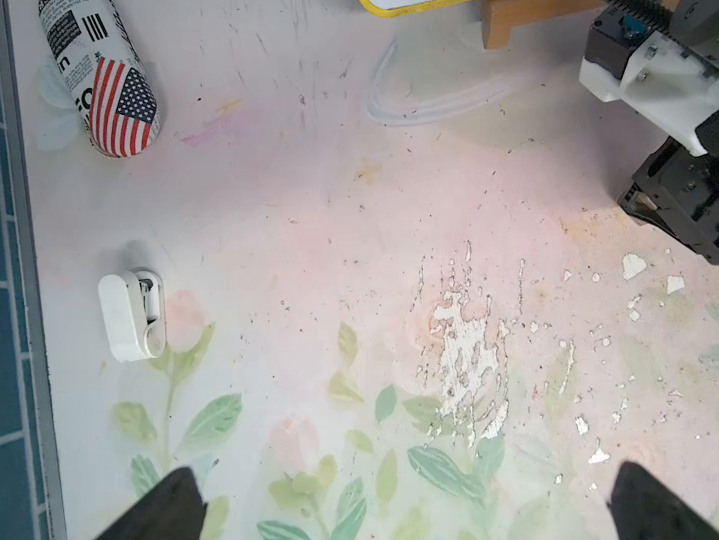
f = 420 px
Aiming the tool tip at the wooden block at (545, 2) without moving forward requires 10.7 centimetres right and 8.8 centimetres up.
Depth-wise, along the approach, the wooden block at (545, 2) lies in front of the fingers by 29.5 centimetres.
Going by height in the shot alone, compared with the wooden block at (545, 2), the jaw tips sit lower.
